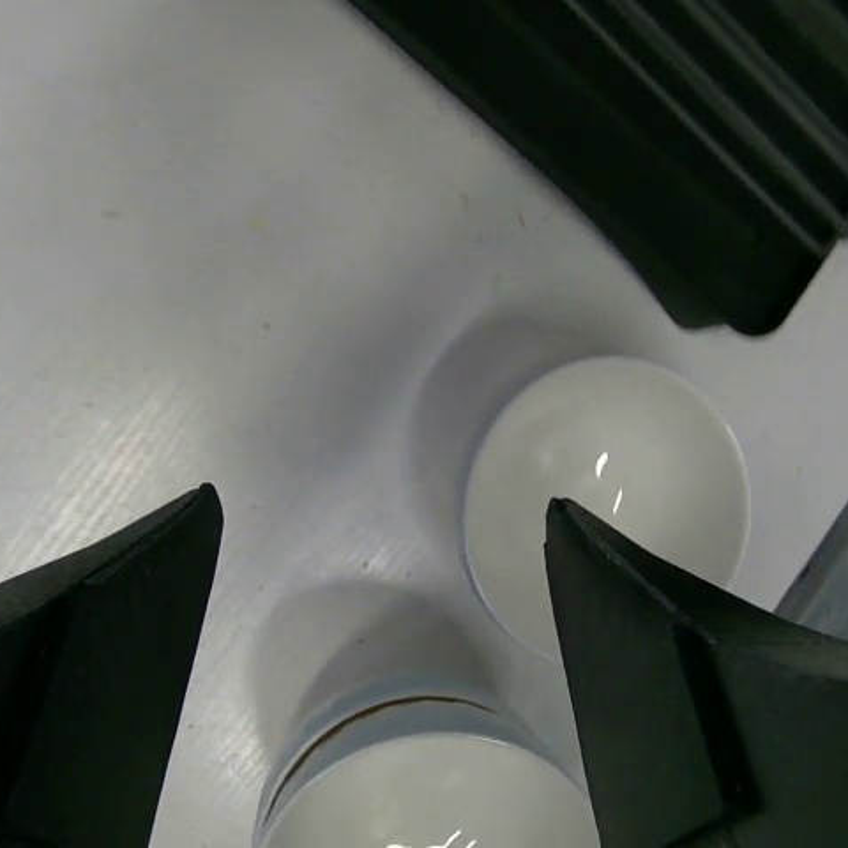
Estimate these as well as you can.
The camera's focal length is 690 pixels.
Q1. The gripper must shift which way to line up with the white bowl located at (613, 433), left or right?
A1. right

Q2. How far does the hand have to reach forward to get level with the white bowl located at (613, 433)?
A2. 0.120 m

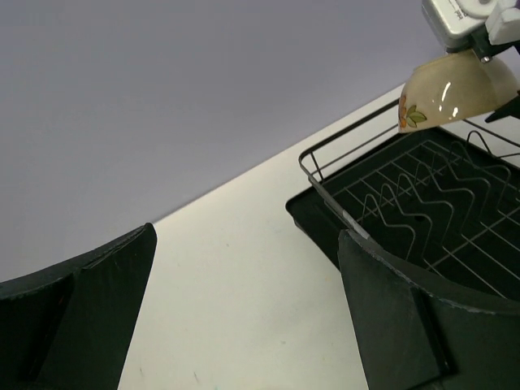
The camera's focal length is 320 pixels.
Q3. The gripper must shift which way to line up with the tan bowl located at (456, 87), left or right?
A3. right

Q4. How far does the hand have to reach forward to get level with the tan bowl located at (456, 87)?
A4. 0.187 m

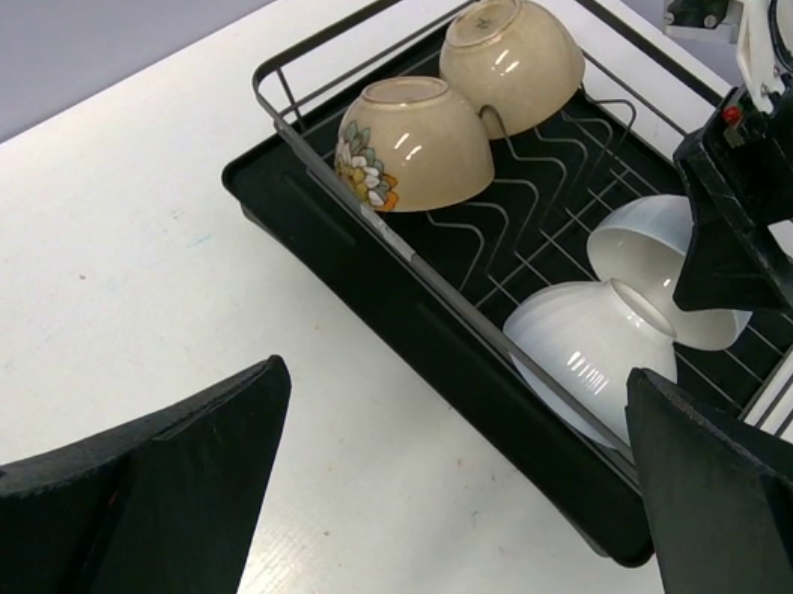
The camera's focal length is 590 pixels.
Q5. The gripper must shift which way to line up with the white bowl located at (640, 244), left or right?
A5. right

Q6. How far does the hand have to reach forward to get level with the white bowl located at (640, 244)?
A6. 0.176 m

